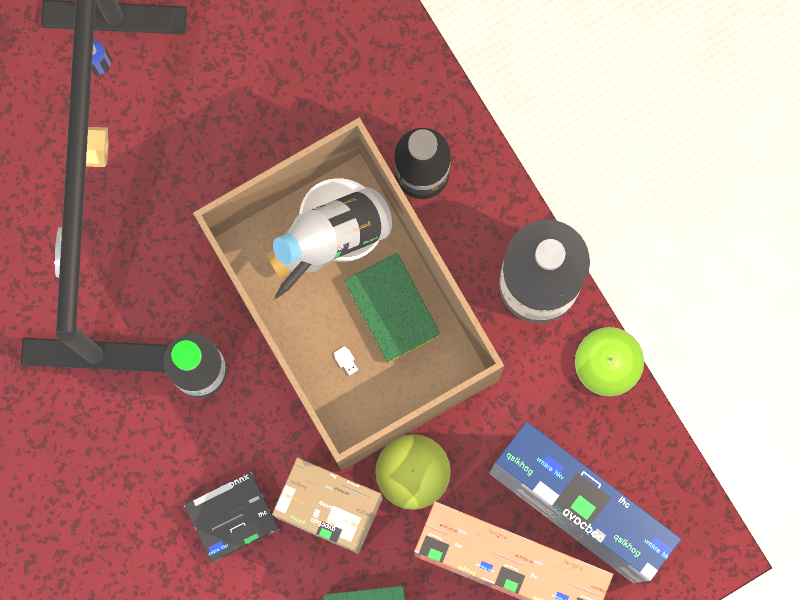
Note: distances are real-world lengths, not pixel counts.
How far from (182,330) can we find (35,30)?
1.224 feet

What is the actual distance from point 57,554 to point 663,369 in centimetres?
105.4

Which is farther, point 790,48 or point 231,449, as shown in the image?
point 790,48

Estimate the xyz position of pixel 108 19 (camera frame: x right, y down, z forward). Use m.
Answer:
(-0.320, -0.308, 3.716)

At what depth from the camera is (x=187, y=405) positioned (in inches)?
146.64

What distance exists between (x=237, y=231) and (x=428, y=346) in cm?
24.6

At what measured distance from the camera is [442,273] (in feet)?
11.588

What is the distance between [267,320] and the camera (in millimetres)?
3730

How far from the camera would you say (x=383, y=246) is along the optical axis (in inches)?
147.12

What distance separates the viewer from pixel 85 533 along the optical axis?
146.14 inches

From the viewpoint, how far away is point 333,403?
372.1 centimetres

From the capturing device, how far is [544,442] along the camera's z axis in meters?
3.439

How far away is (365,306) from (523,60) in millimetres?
879

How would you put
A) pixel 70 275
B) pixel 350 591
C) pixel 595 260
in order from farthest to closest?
pixel 595 260 > pixel 350 591 > pixel 70 275

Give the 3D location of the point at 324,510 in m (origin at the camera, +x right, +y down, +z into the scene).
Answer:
(-0.079, 0.220, 3.548)

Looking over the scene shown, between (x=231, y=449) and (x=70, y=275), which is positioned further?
(x=231, y=449)

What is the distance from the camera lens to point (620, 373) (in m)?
3.660

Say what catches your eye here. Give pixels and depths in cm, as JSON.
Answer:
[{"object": "nut", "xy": [97, 147], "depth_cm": 351.4}]
